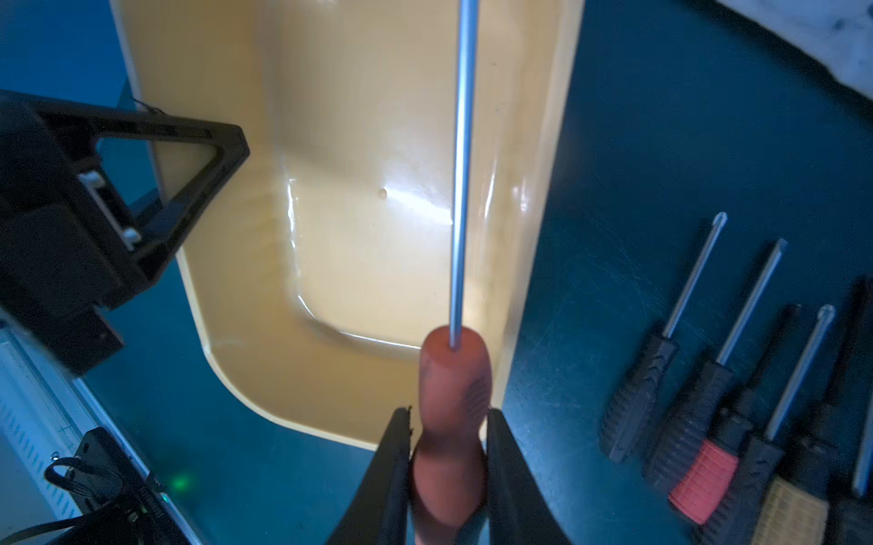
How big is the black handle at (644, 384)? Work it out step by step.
True span ≈ 7.4 cm
Edge pixels: (606, 456), (669, 339)
Apparent span = √((669 - 606)² + (456 - 339)²) = 133 px
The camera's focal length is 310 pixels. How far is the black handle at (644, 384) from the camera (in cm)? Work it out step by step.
Depth = focal length × true span / apparent span = 310 × 7.4 / 133 = 17.2 cm
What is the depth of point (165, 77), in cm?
14.1
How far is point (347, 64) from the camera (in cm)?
17.9
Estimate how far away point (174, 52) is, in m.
0.14
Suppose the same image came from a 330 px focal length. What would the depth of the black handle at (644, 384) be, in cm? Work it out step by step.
Depth = focal length × true span / apparent span = 330 × 7.4 / 133 = 18.4 cm
